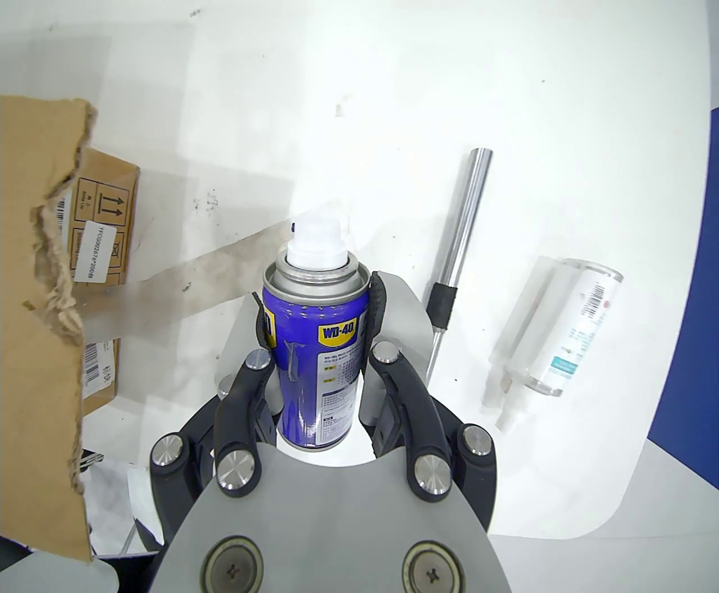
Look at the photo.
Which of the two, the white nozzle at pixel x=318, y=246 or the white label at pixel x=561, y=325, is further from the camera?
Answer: the white label
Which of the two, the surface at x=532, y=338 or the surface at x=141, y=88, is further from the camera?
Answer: the surface at x=141, y=88
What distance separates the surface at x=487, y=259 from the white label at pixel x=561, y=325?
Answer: 7.0 centimetres
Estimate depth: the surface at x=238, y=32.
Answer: 21.5 centimetres
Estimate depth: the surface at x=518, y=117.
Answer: 19.5 centimetres
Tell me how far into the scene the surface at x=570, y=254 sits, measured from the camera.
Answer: 20.2 centimetres
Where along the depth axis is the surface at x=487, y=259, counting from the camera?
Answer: 21.2 centimetres
